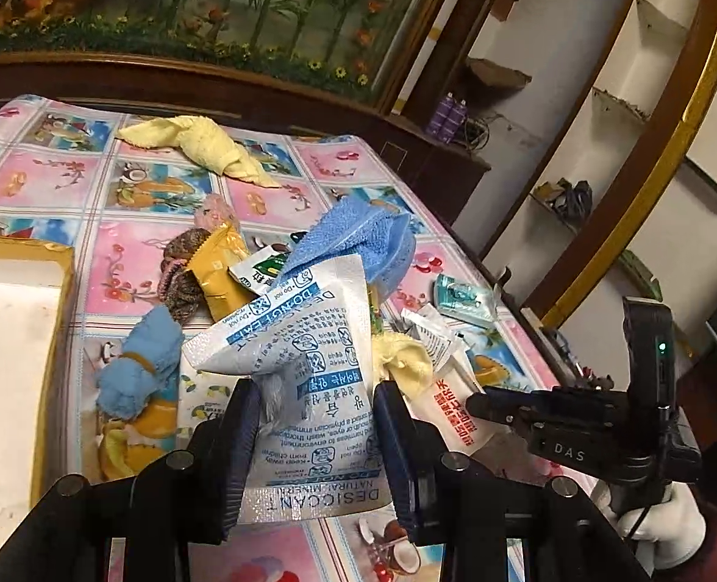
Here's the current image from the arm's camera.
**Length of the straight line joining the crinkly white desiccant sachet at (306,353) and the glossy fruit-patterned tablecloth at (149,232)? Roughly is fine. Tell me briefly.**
28 centimeters or so.

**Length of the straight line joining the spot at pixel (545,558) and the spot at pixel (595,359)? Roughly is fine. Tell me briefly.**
148 centimeters or so.

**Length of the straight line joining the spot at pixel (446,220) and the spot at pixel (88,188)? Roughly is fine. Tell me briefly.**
171 centimeters or so.

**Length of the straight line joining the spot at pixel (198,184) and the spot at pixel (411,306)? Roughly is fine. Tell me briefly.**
29 centimeters or so.

